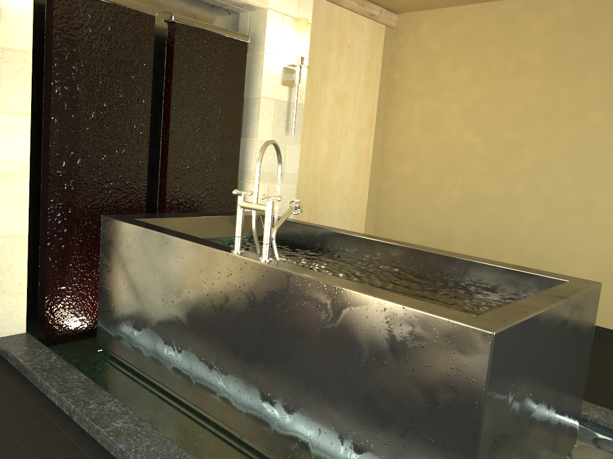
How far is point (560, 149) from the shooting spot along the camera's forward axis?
4413 mm

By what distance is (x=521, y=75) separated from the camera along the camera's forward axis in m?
4.61

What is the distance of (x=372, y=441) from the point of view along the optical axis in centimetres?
166

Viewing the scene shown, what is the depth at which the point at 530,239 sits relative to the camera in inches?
181

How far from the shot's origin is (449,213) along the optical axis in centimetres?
511

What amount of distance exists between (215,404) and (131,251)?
34.3 inches

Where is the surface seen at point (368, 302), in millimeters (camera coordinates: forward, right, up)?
(1647, 192, -251)

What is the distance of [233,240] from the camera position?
3.02 metres

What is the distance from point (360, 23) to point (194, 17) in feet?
6.28

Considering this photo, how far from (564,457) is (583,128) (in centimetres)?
298

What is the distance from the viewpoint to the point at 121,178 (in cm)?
314

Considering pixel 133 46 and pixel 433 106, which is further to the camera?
pixel 433 106

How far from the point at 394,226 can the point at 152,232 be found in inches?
137

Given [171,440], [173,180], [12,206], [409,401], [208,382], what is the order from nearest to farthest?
[409,401], [171,440], [208,382], [12,206], [173,180]

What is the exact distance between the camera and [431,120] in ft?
17.1

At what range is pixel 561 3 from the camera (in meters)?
4.37

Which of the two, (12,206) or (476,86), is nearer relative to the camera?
(12,206)

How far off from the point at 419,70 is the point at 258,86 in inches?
83.8

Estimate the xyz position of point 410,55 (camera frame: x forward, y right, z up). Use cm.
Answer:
(533, 105, 167)

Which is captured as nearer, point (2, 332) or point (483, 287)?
point (483, 287)

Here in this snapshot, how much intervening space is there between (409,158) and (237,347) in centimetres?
373

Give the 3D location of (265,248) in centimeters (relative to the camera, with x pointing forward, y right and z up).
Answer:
(200, -15, -10)

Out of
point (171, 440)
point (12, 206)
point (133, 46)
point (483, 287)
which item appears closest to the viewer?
point (171, 440)
